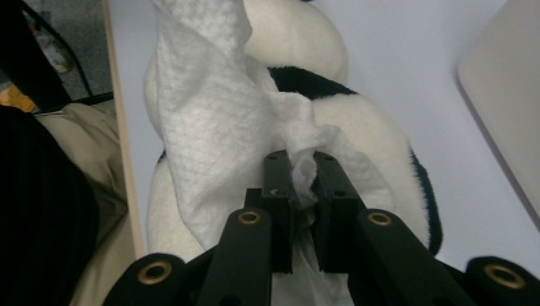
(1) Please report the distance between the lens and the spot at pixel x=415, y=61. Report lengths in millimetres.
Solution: It's 283 mm away.
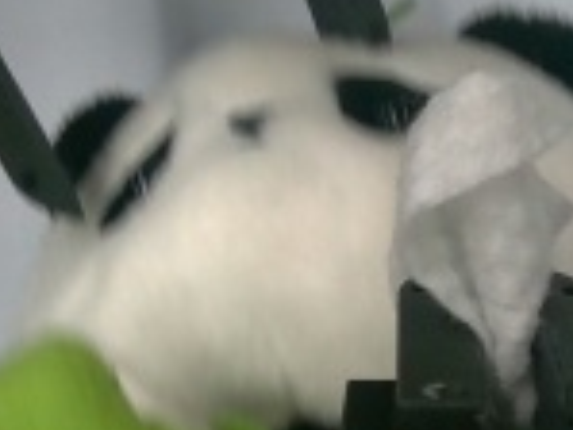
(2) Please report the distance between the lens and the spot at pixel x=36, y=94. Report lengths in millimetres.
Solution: It's 294 mm away.
